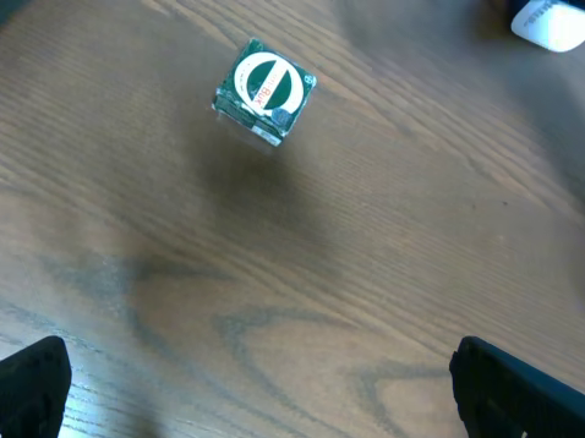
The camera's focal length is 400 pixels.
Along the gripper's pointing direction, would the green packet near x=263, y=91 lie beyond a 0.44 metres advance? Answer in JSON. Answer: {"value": false}
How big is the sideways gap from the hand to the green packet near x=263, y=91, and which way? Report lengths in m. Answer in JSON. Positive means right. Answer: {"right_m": 0.004}
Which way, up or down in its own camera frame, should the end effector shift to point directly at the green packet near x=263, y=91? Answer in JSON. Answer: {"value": "up"}
